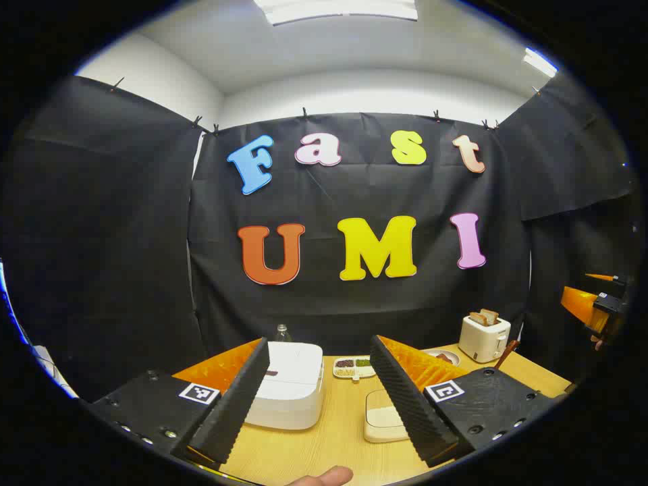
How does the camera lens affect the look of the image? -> The wide fisheye lens bends the scene and leaves dark, rounded corners around the view.
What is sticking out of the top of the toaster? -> Slices of bread are sticking out of the top of the toaster.
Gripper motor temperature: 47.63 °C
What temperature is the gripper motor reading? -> The gripper motor temperature reads 47.63 °C.
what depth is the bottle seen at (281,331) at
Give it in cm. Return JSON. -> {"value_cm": 56.6}
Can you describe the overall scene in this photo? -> A two-jawed gripper with orange and black fingers reaches over a light wooden table holding a white toaster, a rounded white appliance, a divided dish and a few other items. Behind the table hangs a black cloth decorated with large colorful letters spelling "Fast UMI". Part of a person's hand shows at the bottom edge.
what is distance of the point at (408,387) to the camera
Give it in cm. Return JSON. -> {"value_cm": 7.2}
